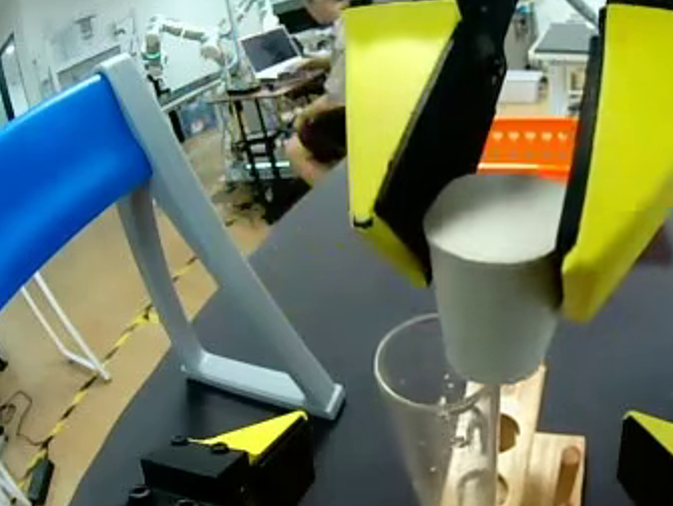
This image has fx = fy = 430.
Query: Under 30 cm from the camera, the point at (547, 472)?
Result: Yes.
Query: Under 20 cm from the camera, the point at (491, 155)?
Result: No.
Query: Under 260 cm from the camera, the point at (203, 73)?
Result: No.
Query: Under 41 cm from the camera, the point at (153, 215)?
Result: Yes.
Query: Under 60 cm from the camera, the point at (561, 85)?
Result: No.
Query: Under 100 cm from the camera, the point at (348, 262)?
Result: Yes.
